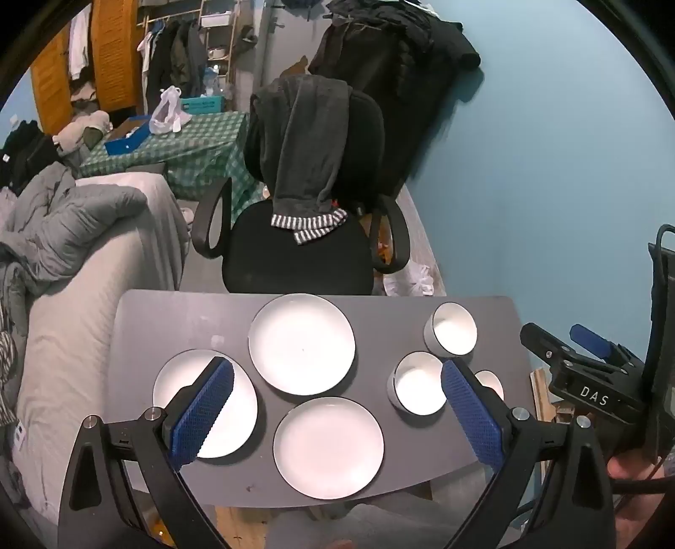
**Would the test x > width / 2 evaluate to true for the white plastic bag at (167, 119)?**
No

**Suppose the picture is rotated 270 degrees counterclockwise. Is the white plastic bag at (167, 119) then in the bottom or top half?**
Top

